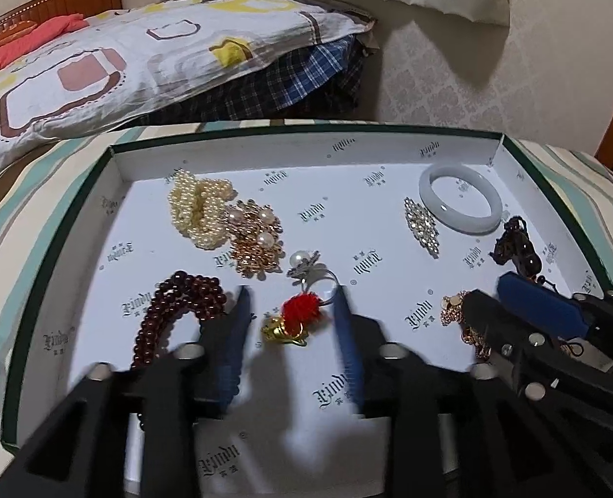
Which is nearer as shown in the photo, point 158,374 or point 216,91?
point 158,374

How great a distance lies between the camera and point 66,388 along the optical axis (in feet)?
0.342

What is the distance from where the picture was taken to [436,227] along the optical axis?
185 mm

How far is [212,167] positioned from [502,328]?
20.5 cm

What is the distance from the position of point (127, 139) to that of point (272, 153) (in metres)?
0.193

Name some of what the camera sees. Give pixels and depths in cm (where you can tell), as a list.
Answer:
- patterned quilt (96, 67): 36.7 cm
- shallow white box lid (63, 267): 12.8 cm
- dark red bead bracelet (175, 310)

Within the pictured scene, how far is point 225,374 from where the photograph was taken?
7.9 centimetres

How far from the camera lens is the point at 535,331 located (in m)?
0.088

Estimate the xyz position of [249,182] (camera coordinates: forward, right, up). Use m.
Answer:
(0.205, -0.040, 0.047)

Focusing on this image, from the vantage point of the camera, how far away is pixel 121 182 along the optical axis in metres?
0.198

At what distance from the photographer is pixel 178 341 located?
0.432ft

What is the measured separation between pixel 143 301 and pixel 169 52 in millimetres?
507

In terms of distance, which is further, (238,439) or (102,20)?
(102,20)

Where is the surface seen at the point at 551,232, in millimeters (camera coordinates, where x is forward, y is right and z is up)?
(172, 186, 7)

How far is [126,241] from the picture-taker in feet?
0.550

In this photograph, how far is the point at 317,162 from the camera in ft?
0.707

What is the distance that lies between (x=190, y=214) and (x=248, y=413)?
112mm
